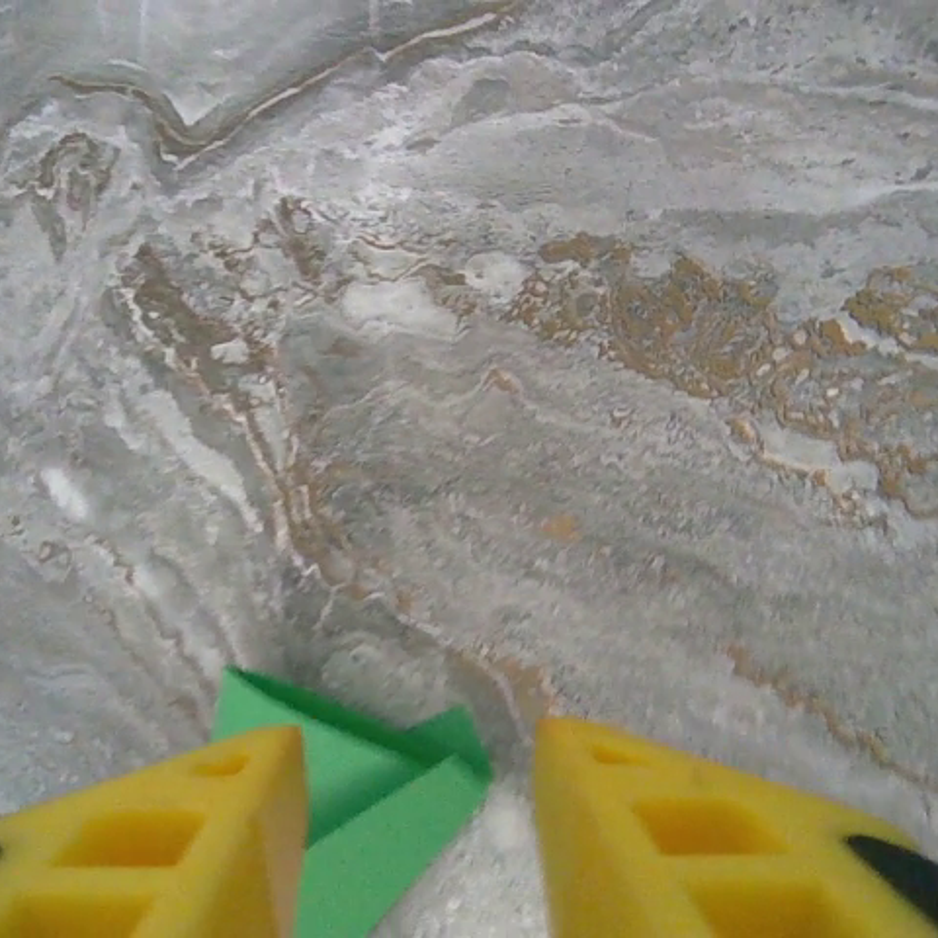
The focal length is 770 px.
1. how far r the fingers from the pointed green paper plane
About 9.1 centimeters
